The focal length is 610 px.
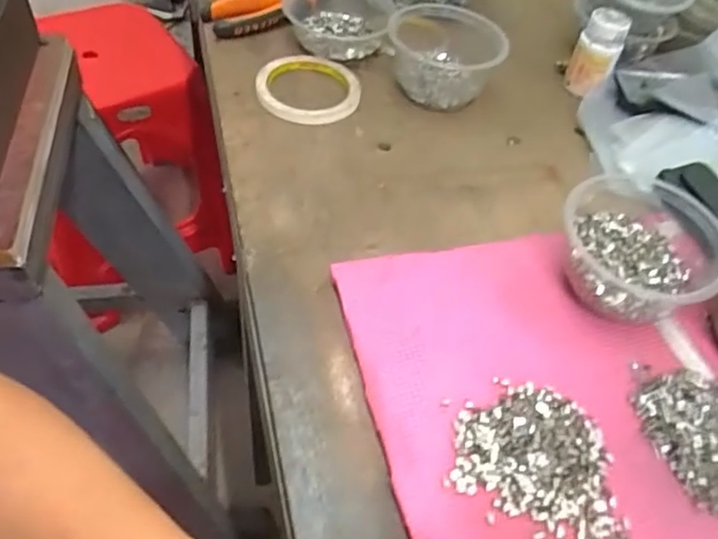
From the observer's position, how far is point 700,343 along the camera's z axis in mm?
435

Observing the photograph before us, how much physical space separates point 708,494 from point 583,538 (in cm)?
8.7

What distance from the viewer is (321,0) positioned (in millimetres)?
644

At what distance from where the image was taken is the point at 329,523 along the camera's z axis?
35.3 centimetres

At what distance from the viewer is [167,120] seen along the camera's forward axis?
0.997 m

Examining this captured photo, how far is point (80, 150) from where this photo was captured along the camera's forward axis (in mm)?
751

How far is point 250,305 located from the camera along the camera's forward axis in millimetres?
436

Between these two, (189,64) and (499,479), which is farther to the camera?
(189,64)

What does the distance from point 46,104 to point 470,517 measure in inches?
20.19

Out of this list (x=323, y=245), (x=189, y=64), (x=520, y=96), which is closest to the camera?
(x=323, y=245)

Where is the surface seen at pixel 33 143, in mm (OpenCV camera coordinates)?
(-285, -113, 553)

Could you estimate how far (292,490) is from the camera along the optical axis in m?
0.361

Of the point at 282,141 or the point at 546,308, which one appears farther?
the point at 282,141

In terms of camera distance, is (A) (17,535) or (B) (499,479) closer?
(A) (17,535)

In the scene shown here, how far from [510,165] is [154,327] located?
89.0 cm

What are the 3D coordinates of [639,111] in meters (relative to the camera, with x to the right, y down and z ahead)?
(0.288, -0.163, 0.601)

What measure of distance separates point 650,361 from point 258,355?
268 mm

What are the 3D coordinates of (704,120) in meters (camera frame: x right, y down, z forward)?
(0.347, -0.149, 0.582)

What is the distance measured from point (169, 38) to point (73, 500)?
0.940 m

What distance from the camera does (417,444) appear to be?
14.51 inches

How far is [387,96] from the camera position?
23.31 inches

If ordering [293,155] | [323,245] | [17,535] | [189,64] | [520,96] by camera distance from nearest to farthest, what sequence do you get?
[17,535]
[323,245]
[293,155]
[520,96]
[189,64]

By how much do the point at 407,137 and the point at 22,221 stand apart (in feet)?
1.083
